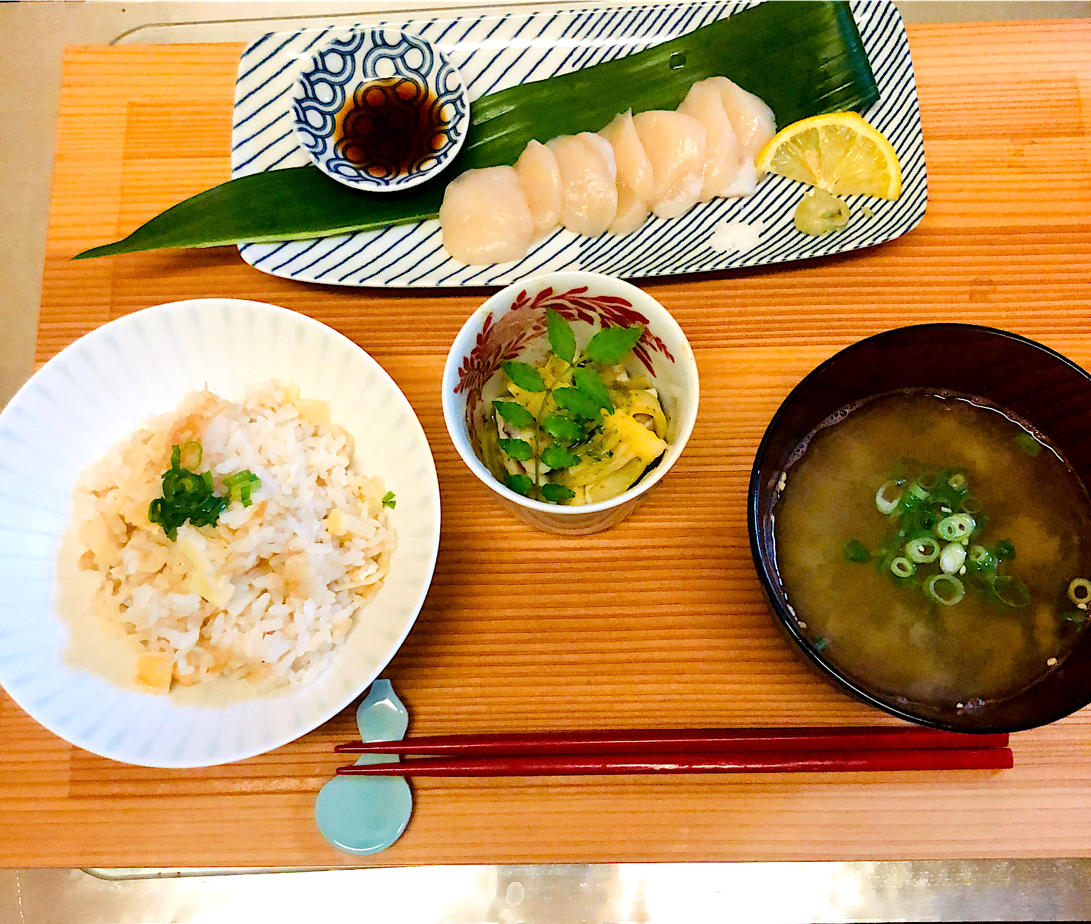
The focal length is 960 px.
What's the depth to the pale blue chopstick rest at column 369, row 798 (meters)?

In this image, the depth of the pale blue chopstick rest at column 369, row 798 is roughly 0.312 meters.

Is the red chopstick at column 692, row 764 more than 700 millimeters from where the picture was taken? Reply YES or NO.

NO

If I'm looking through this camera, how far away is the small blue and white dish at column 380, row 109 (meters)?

The z-distance from the camera to the small blue and white dish at column 380, row 109 is 0.394 meters.

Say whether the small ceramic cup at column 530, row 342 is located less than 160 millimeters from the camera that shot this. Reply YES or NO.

NO

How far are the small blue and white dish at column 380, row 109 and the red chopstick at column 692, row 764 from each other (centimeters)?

In the real scene, the small blue and white dish at column 380, row 109 and the red chopstick at column 692, row 764 are separated by 28.1 centimeters, point to point.

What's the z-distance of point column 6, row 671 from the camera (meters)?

From the viewpoint of this photo, point column 6, row 671 is 0.286 meters away.

